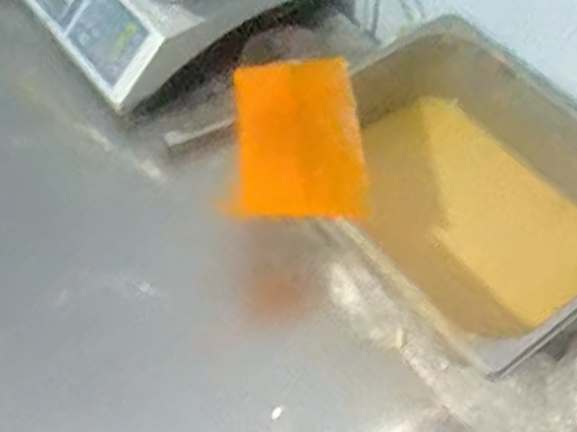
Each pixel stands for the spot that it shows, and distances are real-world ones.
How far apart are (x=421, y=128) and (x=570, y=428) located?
0.327 meters

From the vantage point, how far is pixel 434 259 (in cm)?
73.4

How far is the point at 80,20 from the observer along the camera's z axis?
861mm

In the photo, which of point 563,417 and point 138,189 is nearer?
point 563,417

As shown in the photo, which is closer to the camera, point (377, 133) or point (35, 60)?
point (377, 133)

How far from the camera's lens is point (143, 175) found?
77.3 centimetres

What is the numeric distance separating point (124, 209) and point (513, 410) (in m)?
0.440

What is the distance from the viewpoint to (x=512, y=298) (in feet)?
2.311

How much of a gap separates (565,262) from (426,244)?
0.133 m

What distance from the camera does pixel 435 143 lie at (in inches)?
29.49

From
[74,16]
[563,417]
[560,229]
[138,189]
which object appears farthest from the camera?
[74,16]

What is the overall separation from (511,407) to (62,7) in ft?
2.155

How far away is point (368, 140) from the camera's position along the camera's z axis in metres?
0.799

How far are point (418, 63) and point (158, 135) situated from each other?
0.295 meters

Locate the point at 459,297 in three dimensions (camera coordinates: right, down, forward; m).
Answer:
(0.170, 0.081, 0.722)

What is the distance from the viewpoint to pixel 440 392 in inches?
24.81

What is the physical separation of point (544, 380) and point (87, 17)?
0.642m

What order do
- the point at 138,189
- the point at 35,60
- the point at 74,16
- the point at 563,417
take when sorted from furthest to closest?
the point at 35,60 > the point at 74,16 > the point at 138,189 > the point at 563,417

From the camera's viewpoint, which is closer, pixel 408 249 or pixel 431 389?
pixel 431 389

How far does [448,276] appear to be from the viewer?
0.729m

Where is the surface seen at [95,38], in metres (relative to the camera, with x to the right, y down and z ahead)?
(-0.231, -0.213, 0.871)

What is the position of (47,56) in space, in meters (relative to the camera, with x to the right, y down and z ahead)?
(-0.312, -0.207, 0.943)

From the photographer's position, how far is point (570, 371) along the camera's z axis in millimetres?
609
